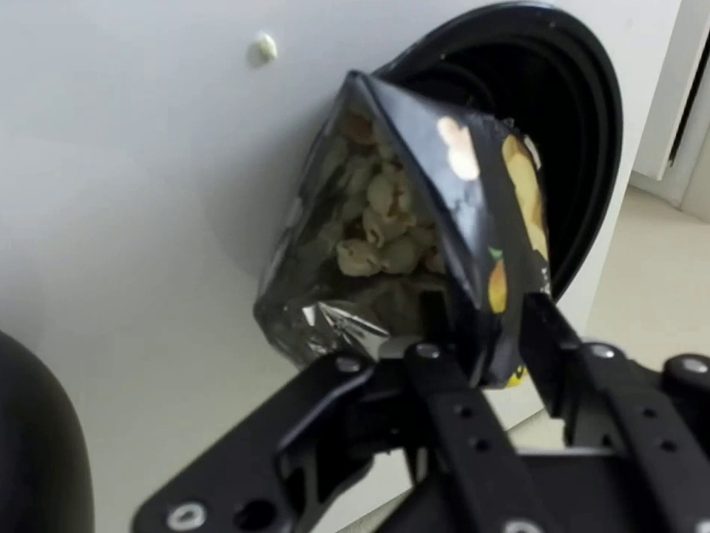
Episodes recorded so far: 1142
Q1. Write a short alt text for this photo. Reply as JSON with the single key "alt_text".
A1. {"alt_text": "A black robotic gripper at an open popcorn bag, over a round black container on a white surface."}

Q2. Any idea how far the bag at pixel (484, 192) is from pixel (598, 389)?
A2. 6.7 cm.

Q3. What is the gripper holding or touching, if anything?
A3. The gripper is holding an open, mostly black bag with popcorn inside.

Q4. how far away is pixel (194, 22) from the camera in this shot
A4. 18.6 cm.

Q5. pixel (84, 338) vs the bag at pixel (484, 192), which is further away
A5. Pixel (84, 338).

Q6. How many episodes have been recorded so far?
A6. 1142 episodes

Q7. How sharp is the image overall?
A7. Somewhat soft and slightly blurry

